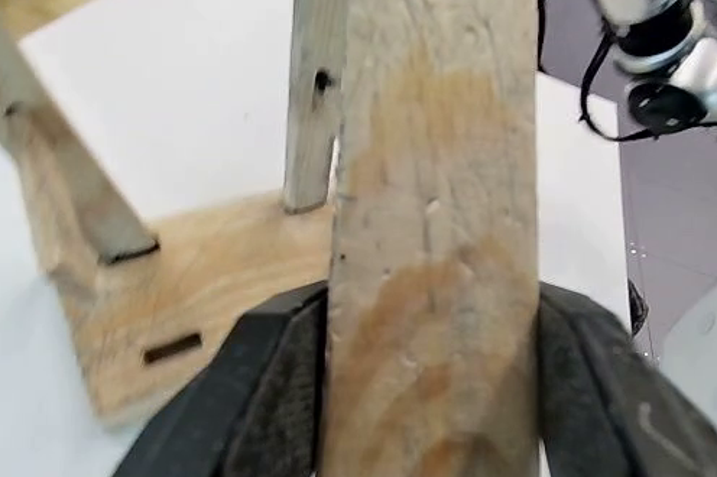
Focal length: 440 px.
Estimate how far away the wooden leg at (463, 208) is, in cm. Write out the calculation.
Real span ~ 3.8 cm
Endpoints: (337, 208), (535, 208)
Apparent span = 535 - 337 = 198 px
Distance = focal length * real span / apparent span = 440 * 3.8 / 198 = 8.4 cm
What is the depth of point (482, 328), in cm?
8.1
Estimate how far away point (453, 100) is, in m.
0.085
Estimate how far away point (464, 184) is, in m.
0.083
